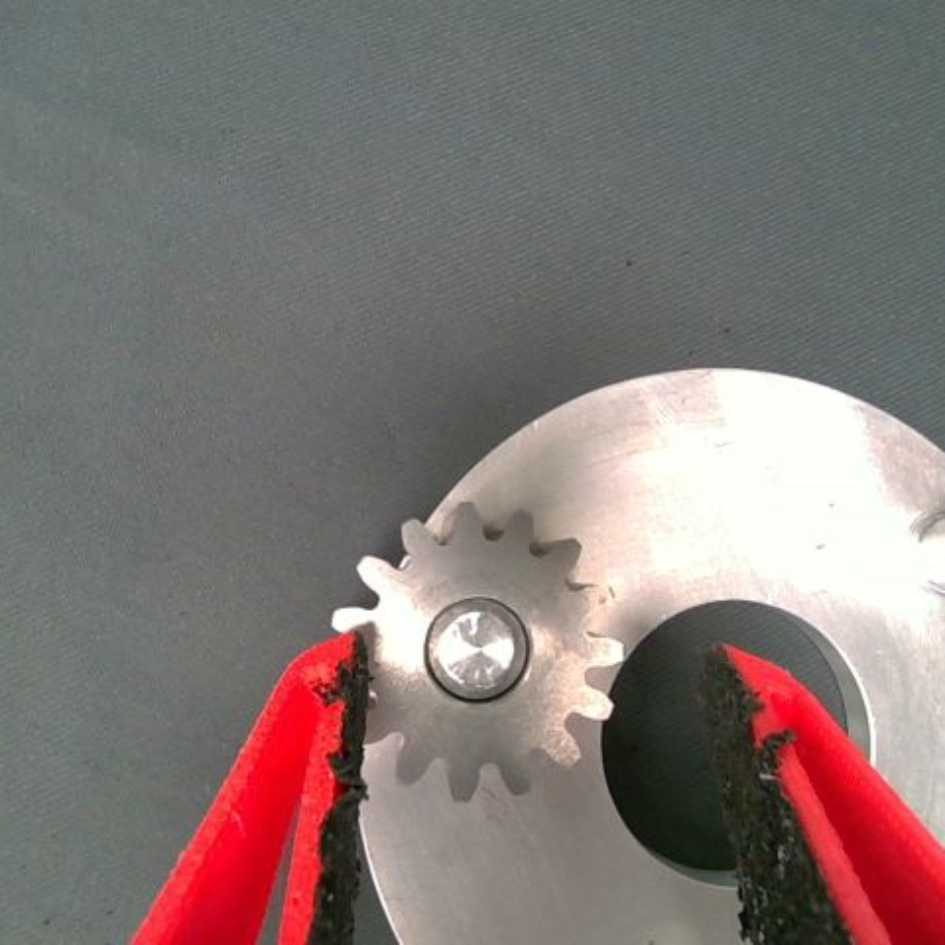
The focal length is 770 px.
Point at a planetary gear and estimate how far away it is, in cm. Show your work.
Pixel: (479, 650)
Endpoints: (443, 538), (527, 790)
Span in the image = √((527 − 443)² + (790 − 538)²) = 266 px
Physical span ≈ 3.3 cm
Depth = focal length × physical span ÷ span in the image = 770 × 3.3 ÷ 266 = 9.6 cm
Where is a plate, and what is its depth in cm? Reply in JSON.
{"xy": [766, 495], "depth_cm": 13.8}
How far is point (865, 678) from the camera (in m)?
0.139
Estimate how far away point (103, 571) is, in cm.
13.7
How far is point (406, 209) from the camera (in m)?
0.150
